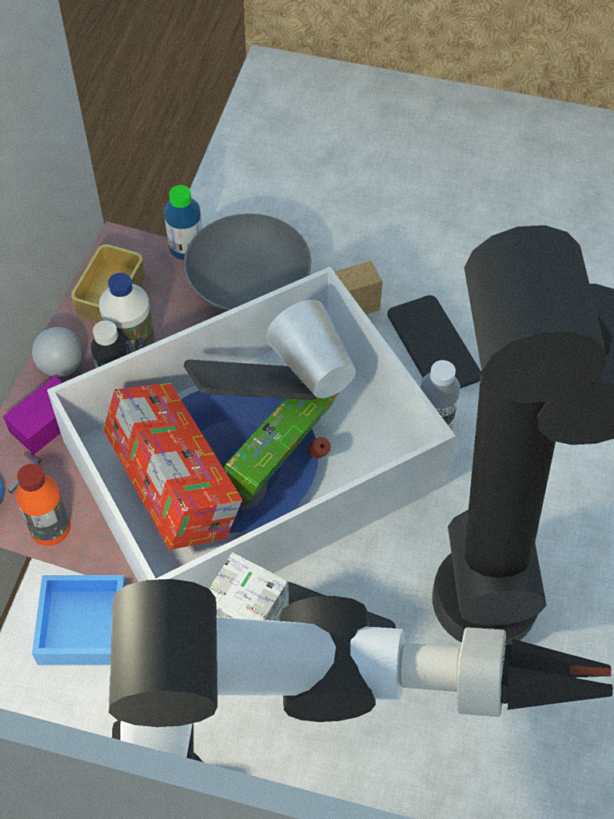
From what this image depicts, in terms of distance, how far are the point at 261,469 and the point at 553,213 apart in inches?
26.19

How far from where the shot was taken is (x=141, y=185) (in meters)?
3.07

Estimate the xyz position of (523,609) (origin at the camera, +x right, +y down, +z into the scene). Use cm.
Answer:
(24.2, 22.3, 132.3)

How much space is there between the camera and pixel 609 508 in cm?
150.0

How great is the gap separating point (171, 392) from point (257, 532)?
24.2cm

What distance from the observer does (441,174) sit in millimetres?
1813

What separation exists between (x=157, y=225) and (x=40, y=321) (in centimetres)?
79.1

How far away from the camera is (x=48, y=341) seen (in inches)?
61.15

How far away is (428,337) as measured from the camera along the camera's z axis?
163.5cm

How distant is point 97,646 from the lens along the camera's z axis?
1.39 meters

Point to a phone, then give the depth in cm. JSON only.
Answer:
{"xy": [432, 338], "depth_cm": 163.3}

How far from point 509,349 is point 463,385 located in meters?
0.70

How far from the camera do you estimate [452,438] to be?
55.76 inches

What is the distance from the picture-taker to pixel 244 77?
75.90 inches

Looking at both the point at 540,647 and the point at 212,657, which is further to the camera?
the point at 540,647

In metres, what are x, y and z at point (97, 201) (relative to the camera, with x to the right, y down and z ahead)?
(-0.431, -0.428, 2.438)

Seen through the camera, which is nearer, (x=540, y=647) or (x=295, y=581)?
(x=540, y=647)

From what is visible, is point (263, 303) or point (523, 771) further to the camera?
point (263, 303)
